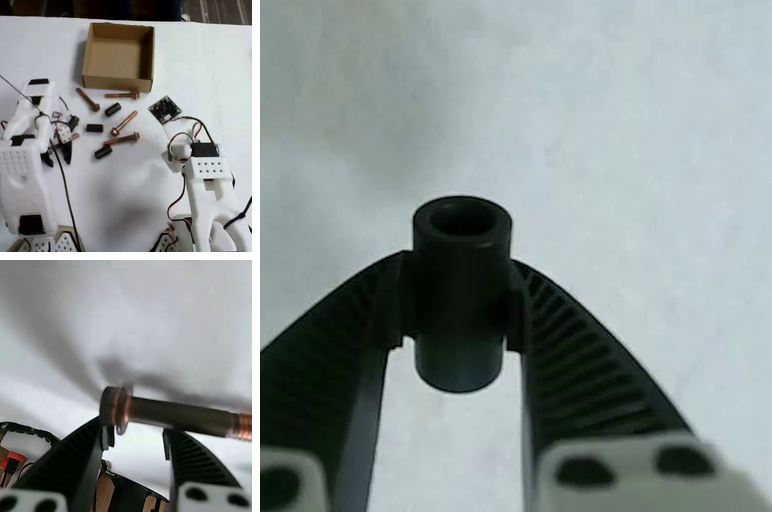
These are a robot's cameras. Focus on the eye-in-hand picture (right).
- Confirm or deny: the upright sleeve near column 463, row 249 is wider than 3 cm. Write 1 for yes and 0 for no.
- 0
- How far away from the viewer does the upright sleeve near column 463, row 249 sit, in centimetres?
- About 11.1 cm.
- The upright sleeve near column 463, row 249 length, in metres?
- close to 0.042 m
